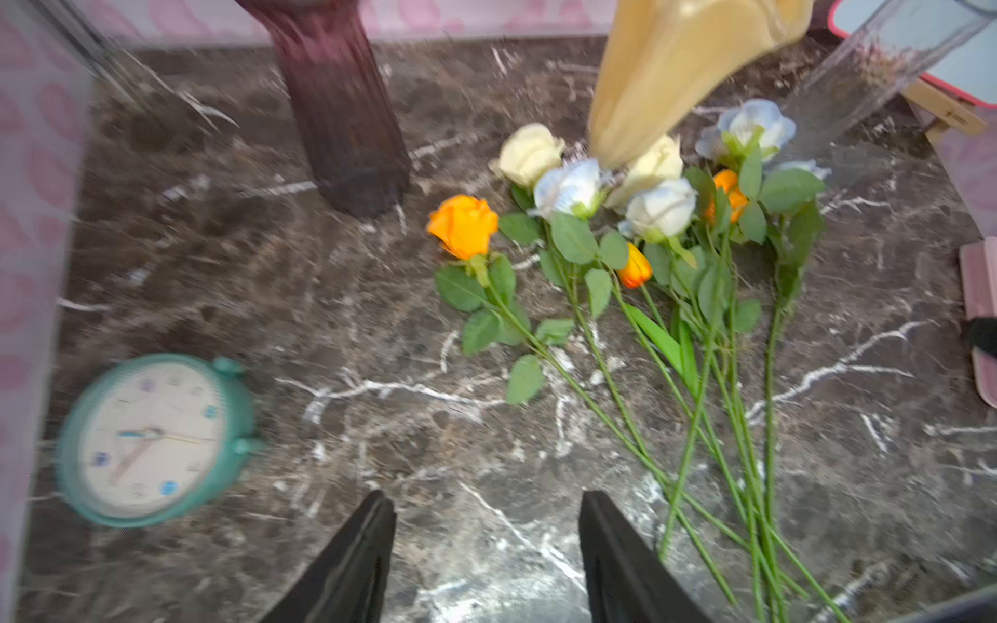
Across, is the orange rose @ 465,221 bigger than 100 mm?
No.
